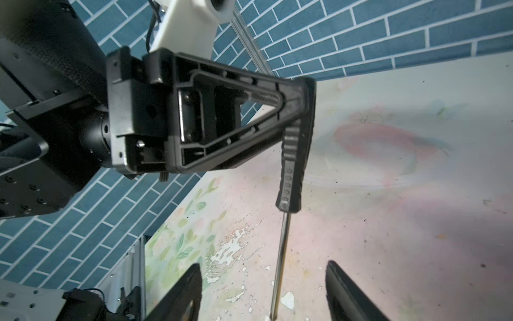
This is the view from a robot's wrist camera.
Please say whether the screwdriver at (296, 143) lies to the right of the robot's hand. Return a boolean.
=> True
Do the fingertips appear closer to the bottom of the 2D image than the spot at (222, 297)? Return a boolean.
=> False
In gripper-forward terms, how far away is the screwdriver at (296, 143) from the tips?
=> Roughly 2.7 cm
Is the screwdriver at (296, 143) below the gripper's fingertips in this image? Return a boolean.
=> False
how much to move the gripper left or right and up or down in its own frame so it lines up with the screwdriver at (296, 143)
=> Right by 2.1 cm and up by 5.5 cm
